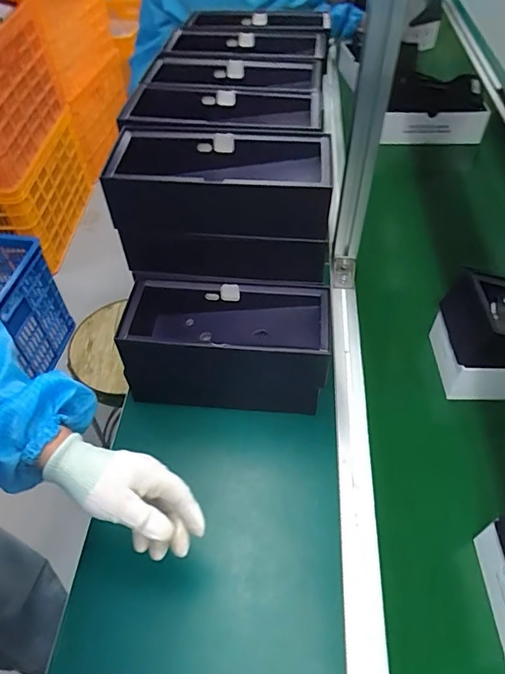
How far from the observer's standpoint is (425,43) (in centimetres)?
142.7

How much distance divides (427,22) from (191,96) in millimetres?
1115

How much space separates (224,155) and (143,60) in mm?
929

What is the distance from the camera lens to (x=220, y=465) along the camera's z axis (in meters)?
0.602

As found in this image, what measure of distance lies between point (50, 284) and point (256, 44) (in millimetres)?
1039

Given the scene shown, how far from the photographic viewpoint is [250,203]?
520 millimetres

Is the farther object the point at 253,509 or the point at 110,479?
the point at 253,509

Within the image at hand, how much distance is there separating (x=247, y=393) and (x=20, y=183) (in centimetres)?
139.5

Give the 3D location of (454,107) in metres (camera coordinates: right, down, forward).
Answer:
(0.443, -0.503, 1.028)

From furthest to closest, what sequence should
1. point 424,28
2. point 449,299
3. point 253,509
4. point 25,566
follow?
1. point 424,28
2. point 25,566
3. point 449,299
4. point 253,509

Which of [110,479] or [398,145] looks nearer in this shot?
[110,479]

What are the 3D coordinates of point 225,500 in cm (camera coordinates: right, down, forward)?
(-3.3, 19.9, 57.1)

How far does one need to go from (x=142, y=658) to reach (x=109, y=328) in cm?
74.0

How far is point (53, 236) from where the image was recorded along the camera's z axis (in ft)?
6.132

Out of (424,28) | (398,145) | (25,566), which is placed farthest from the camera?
(424,28)

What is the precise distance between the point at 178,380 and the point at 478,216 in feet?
2.763

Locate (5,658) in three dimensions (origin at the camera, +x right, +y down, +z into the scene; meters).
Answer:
(-0.428, 0.557, 0.813)

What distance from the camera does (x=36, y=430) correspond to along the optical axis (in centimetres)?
40.9

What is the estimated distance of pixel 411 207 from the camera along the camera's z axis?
117.6 centimetres

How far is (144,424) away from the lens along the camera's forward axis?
0.622 meters

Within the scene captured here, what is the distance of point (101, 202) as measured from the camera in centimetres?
222.8

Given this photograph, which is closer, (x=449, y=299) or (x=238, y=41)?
(x=449, y=299)

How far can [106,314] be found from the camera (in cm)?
111.6
